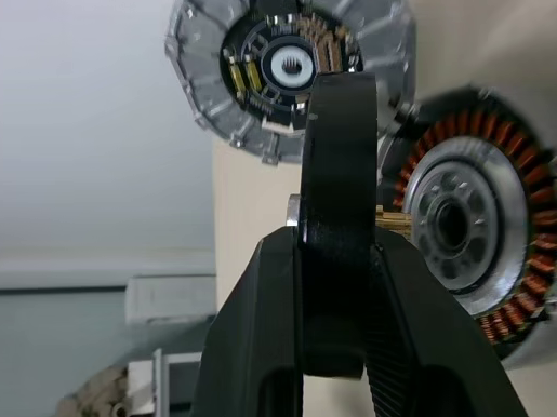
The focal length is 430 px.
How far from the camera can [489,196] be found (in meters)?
0.128

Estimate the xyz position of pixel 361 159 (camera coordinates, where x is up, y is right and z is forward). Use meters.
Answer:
(0.010, 0.016, 0.084)

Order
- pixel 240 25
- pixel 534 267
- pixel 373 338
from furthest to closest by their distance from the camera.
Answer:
pixel 240 25 > pixel 534 267 > pixel 373 338

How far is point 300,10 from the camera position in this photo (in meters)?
0.141

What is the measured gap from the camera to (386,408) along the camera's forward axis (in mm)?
72

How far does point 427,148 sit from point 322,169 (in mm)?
87

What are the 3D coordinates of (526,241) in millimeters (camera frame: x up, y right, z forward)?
(-9, 67, 116)

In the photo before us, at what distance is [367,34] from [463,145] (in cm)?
5.0

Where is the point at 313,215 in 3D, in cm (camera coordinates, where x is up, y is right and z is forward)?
(-0.1, 0.7, 8.2)

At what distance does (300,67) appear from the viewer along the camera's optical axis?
160 mm

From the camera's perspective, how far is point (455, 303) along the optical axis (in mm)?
68

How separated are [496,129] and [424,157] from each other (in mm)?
35

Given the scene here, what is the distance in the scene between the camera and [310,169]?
8.4 centimetres

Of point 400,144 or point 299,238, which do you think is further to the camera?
point 400,144

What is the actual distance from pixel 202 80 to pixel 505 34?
0.113 m

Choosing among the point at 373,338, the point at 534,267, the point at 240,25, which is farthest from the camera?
the point at 240,25

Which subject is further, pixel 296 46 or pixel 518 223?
pixel 296 46

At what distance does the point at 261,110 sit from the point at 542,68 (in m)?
0.100

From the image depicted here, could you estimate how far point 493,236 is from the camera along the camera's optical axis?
12.7 cm

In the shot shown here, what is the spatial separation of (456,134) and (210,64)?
9.2 cm

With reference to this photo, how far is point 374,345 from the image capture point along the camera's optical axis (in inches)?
2.99

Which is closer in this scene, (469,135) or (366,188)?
(366,188)

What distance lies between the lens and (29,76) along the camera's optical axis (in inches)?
32.95
